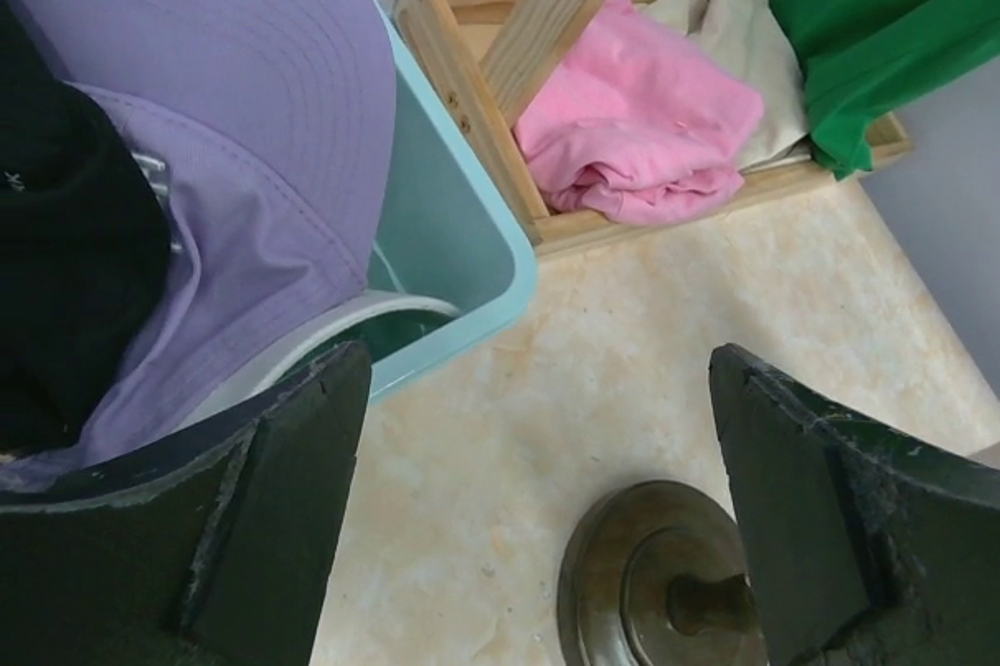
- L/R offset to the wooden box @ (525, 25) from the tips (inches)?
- 0.4 in left.
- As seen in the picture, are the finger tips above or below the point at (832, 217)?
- Below.
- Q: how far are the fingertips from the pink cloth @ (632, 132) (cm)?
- 34.5 cm.
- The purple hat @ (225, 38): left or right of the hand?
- Left.
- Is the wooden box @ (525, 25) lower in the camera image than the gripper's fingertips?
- No.
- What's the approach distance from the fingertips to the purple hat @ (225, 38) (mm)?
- 112 mm.
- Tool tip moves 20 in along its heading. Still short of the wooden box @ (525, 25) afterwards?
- No.
